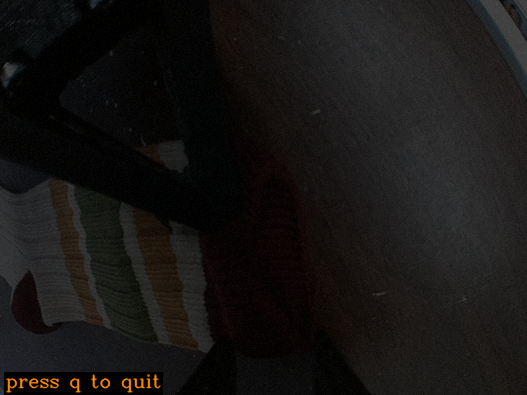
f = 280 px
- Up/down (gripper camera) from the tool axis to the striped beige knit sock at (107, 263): Up.
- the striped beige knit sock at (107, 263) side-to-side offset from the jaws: Left by 73 mm.
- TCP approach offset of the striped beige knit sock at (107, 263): 22 mm.
